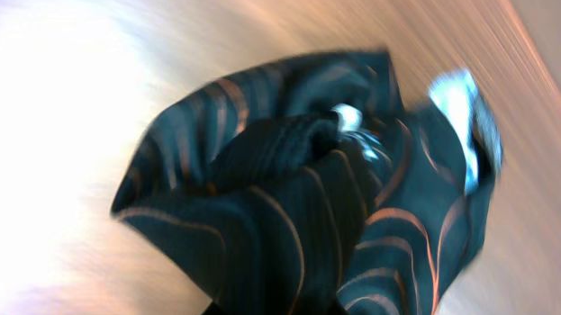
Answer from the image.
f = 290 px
[INFO] camera-to-surface at (473, 271) distance (cm): 25.4
[INFO] camera distance the surface at (525, 80) minus the surface at (76, 180) (cm): 13.1
[INFO] the surface at (36, 202) camera distance (cm): 13.7
[INFO] the surface at (545, 255) z distance from camera (cm): 29.4
[INFO] closest to lens, the surface at (514, 196) or the surface at (78, 40): surface at (78, 40)
[INFO] Distance (the surface at (514, 196), the surface at (78, 40)) (cm): 35.8
